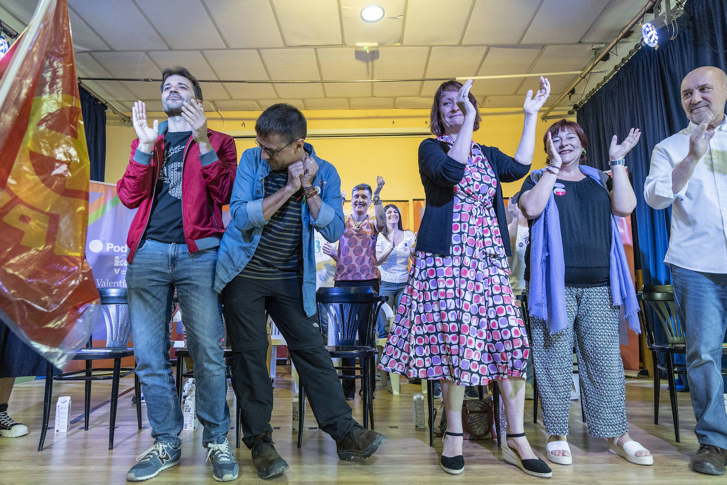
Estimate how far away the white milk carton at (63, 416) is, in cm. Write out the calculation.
Edges: (64, 396), (61, 433)
Real size ≈ 21.9 cm
Size in pixels = √((64 − 61)² + (433 − 396)²) = 37 px
Focal length ≈ 470 px
Distance = focal length × real size / size in pixels = 470 × 21.9 / 37 = 278.2 cm
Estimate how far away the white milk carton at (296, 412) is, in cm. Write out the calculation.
Edges: (295, 397), (295, 432)
Real size ≈ 19.1 cm
Size in pixels = 432 − 397 = 35 px
Distance = focal length × real size / size in pixels = 470 × 19.1 / 35 = 256.5 cm
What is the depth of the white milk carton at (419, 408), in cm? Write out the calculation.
Edges: (418, 392), (419, 428)
Real size ≈ 21.3 cm
Size in pixels = √((419 − 418)² + (428 − 392)²) = 36 px
Distance = focal length × real size / size in pixels = 470 × 21.3 / 36 = 278.1 cm
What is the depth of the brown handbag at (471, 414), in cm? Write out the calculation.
Edges: (435, 417), (493, 417)
Real size ≈ 30.9 cm
Size in pixels = 493 − 435 = 58 px
Distance = focal length × real size / size in pixels = 470 × 30.9 / 58 = 250.4 cm
